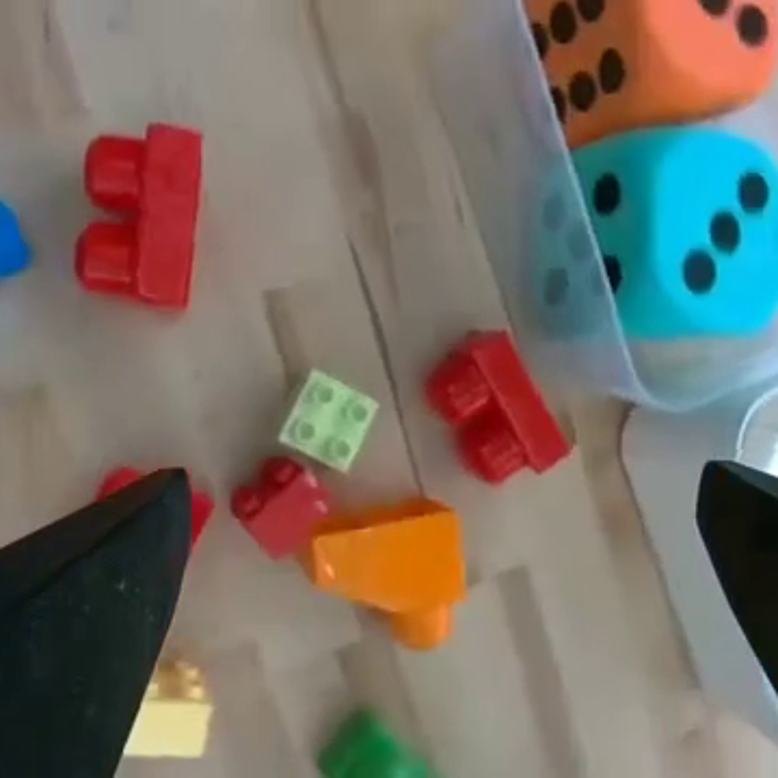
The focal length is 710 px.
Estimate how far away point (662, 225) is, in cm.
26.0
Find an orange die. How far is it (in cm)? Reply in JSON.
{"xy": [651, 61], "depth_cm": 26.3}
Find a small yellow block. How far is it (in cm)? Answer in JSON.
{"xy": [176, 709], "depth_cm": 24.7}
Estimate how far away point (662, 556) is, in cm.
36.0
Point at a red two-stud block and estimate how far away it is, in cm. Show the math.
Position in the image: (143, 173)
Edge pixels: (131, 297), (147, 129)
Size in pixels = √((147 − 131)² + (297 − 129)²) = 169 px
Actual size ≈ 5.8 cm
Distance from the camera = focal length × actual size / size in pixels = 710 × 5.8 / 169 = 24.4 cm
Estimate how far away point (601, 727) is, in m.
0.35
